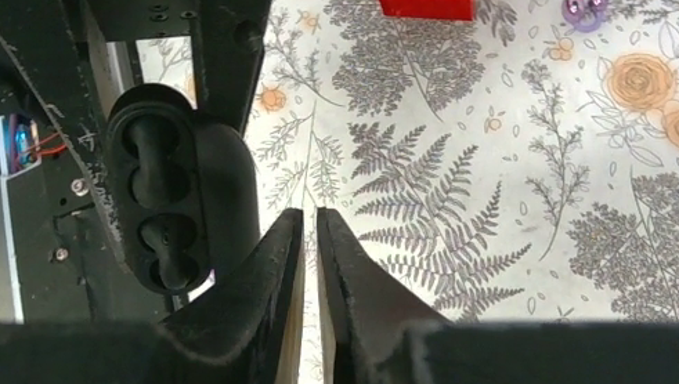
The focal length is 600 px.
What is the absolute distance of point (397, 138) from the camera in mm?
416

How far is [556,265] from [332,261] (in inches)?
11.83

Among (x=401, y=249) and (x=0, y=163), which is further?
(x=0, y=163)

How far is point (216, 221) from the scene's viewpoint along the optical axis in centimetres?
15.7

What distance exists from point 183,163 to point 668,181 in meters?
0.318

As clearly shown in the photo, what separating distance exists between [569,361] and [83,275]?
1.539 ft

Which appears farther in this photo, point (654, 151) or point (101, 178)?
point (654, 151)

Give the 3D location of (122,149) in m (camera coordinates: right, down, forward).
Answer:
(-0.058, -0.011, 0.155)

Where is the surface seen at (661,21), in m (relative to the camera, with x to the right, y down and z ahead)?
(0.209, -0.111, 0.388)

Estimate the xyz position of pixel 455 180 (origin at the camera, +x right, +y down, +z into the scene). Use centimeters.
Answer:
(7.7, -0.8, 40.1)

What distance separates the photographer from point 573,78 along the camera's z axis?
15.53 inches

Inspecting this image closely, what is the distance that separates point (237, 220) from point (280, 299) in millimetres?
58

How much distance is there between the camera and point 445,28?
1.387ft

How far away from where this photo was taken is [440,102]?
1.356 ft

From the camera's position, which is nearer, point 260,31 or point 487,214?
point 260,31

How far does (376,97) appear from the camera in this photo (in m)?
0.426

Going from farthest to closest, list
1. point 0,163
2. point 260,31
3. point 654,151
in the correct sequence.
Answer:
point 0,163 → point 654,151 → point 260,31

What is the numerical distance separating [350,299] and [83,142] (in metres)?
0.105

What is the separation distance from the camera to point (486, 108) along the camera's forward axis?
405 millimetres

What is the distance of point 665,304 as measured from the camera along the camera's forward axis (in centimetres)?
35.7

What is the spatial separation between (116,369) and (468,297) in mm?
366

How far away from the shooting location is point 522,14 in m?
0.411

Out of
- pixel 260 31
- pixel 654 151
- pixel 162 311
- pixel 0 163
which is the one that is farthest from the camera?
pixel 0 163
